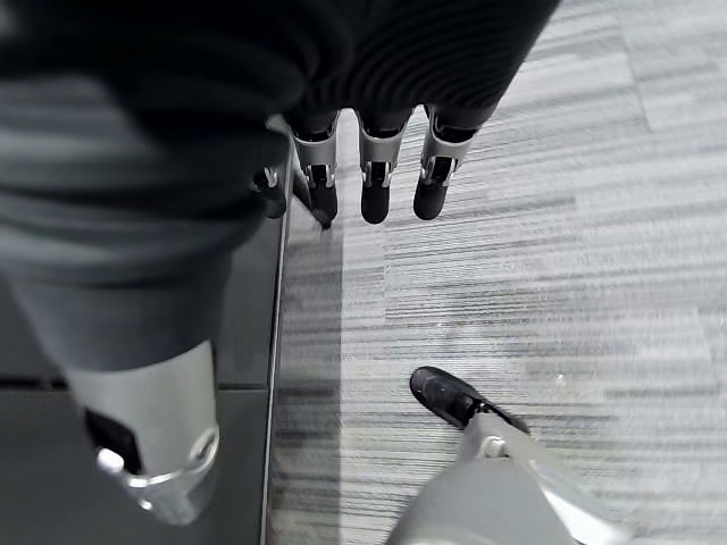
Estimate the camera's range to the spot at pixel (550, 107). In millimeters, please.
668 mm
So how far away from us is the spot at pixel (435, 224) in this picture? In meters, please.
0.677 m
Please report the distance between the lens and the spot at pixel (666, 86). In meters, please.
0.619 m
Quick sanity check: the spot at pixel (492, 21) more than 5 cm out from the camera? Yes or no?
Yes
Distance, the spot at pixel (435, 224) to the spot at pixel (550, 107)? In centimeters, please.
30.2 cm
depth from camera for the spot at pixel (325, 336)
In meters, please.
0.690 m
